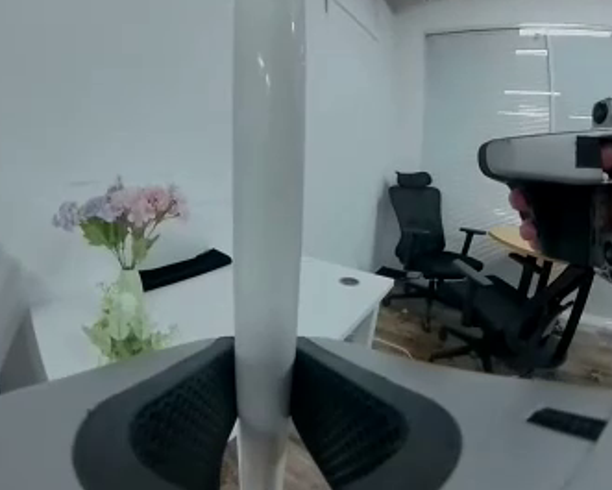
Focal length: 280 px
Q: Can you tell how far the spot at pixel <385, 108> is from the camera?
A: 2065 mm from the camera.
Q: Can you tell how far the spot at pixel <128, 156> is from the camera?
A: 637 mm from the camera.
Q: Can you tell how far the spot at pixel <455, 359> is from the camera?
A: 1570 mm from the camera.
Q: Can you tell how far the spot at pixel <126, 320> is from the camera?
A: 424 mm from the camera.
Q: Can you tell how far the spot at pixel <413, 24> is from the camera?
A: 2004 mm from the camera.
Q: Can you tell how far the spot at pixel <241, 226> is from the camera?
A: 83 mm from the camera.
